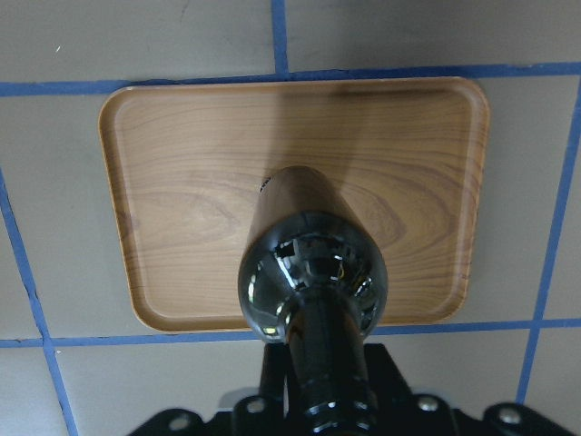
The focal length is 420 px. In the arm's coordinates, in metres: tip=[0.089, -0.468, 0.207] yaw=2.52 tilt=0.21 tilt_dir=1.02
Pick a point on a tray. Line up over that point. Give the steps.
Tray: pixel (192, 150)
Where the gripper would land: (304, 206)
Error right in the picture ~ -0.092 m
Error up in the picture ~ 0.051 m
Picture right, in the arm's axes = (cos(yaw), sin(yaw)) = (cos(2.52), sin(2.52)) = (-0.813, 0.582)
Picture up, in the arm's axes = (-sin(yaw), cos(yaw)) = (-0.582, -0.813)
Move = error right * picture right + error up * picture up = -0.092 * (-0.813, 0.582) + 0.051 * (-0.582, -0.813) = (0.045, -0.095) m
Goal = tip + move = (0.089, -0.468) + (0.045, -0.095) = (0.134, -0.563) m
Distance to move = sqrt(0.045**2 + (-0.095)**2) = 0.105 m
Lined up already (within 0.02 m)? 0.105 >= 0.02, so no
